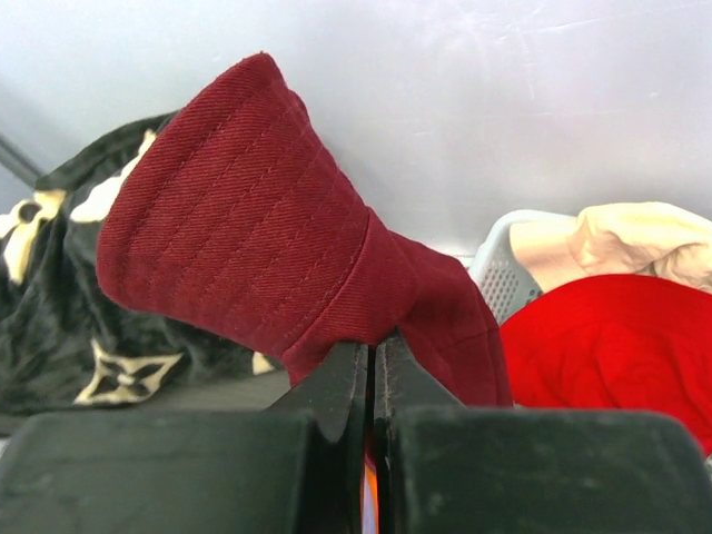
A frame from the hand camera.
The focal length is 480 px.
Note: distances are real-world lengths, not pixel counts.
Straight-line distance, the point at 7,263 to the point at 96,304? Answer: Approximately 12.3cm.
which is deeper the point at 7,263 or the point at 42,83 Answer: The point at 42,83 lies farther out.
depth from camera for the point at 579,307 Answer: Close to 54.0cm.
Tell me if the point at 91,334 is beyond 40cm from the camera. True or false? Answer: true
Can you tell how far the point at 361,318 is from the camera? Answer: The point at 361,318 sits about 12.1cm away.
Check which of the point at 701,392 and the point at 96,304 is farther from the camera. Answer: The point at 96,304, I'd say.
